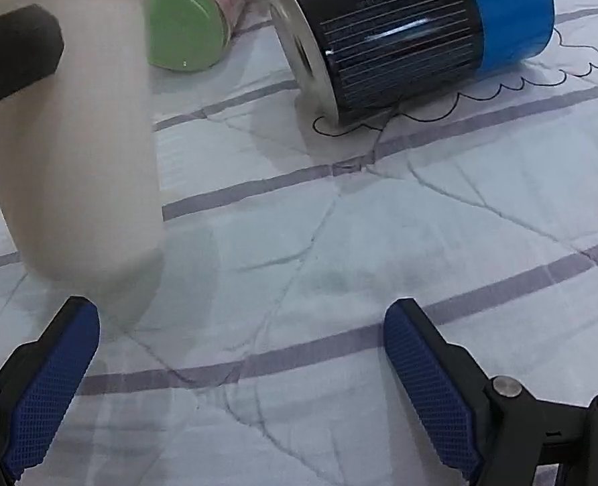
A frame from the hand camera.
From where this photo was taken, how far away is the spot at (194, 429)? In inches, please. 4.4 in
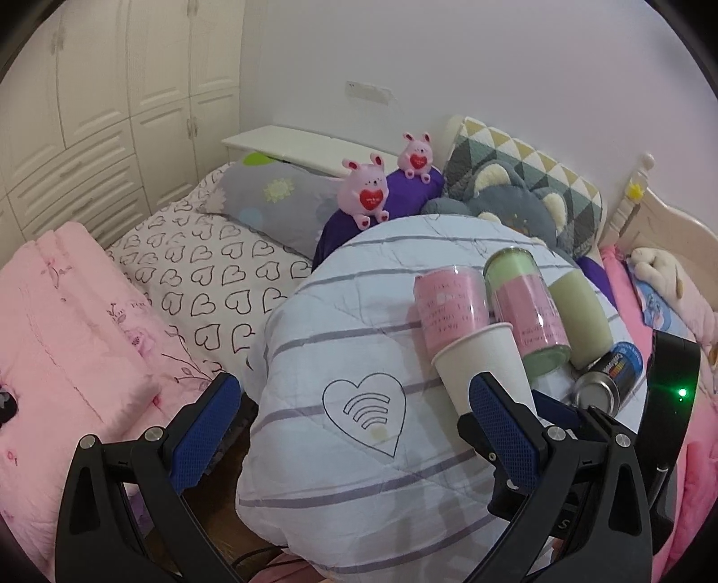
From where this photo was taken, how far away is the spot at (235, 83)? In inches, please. 49.2 in
